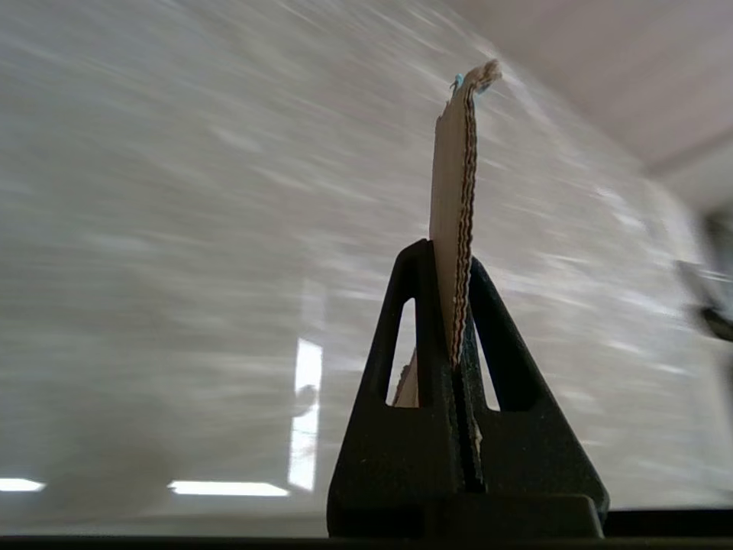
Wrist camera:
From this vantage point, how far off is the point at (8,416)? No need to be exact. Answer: 21cm from the camera.
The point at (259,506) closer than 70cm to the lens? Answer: yes
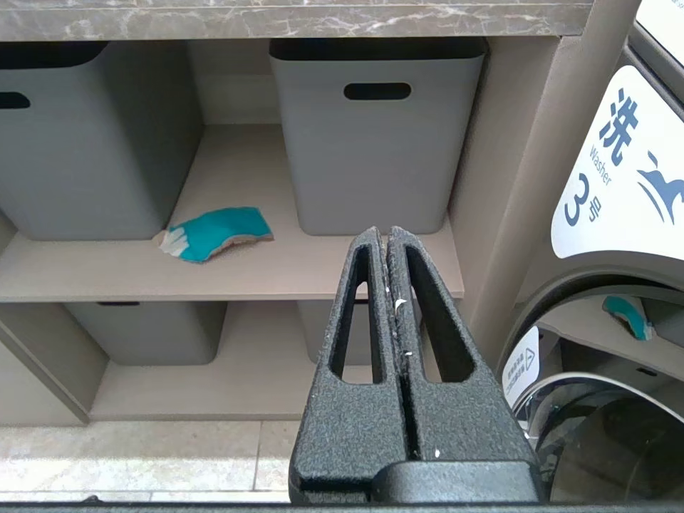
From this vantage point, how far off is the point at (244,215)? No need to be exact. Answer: 78cm from the camera.
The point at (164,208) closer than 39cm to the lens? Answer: no
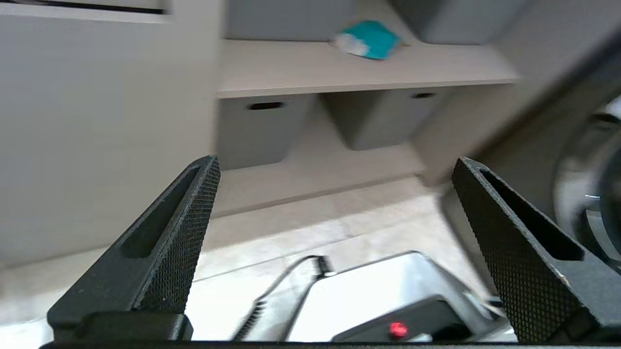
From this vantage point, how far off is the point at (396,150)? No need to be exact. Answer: 110cm from the camera.
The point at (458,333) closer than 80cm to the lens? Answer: yes
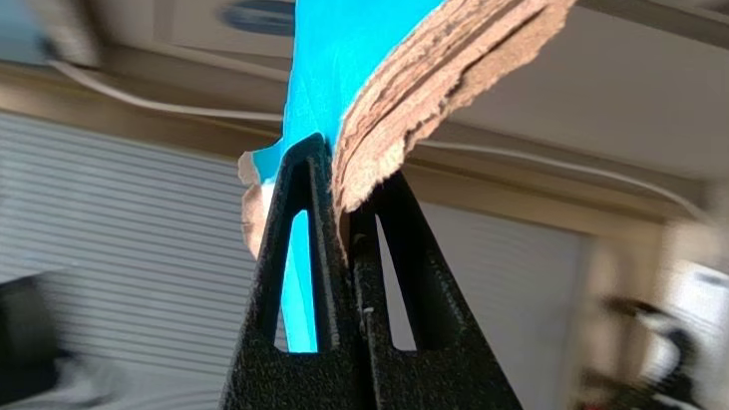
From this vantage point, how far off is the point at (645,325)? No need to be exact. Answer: 99cm from the camera.
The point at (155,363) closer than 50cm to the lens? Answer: no
